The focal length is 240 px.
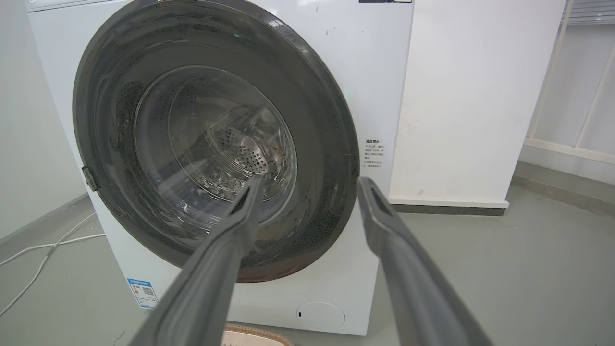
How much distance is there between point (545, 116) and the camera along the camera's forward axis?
1.132 meters

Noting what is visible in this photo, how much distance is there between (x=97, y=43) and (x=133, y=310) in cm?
70.6

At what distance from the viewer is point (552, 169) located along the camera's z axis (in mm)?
1178

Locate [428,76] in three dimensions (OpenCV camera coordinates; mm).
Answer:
(425, -324, 825)

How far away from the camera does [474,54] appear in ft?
2.547

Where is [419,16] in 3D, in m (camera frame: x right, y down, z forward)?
(0.360, -0.484, 0.746)

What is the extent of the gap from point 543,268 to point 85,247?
65.43 inches

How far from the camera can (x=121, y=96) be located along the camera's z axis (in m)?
0.381

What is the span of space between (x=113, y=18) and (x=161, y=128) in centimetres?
17.9

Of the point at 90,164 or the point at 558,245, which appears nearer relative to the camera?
the point at 90,164

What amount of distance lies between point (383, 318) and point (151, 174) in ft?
2.132

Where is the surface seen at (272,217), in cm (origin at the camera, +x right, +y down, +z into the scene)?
(-6.4, 9.0, 44.4)

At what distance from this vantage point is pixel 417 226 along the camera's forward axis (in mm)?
965

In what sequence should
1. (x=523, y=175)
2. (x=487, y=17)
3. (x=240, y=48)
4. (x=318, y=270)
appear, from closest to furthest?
(x=240, y=48)
(x=318, y=270)
(x=487, y=17)
(x=523, y=175)

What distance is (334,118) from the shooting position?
31.9 centimetres

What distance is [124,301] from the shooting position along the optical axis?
2.291 feet

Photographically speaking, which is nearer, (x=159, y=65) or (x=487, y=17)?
(x=159, y=65)

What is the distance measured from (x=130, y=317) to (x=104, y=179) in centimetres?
46.8

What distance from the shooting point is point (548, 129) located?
3.732ft

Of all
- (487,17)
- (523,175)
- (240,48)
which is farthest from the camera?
(523,175)

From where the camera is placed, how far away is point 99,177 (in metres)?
0.433

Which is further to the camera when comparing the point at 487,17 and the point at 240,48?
the point at 487,17

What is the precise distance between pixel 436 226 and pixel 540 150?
79.6 cm
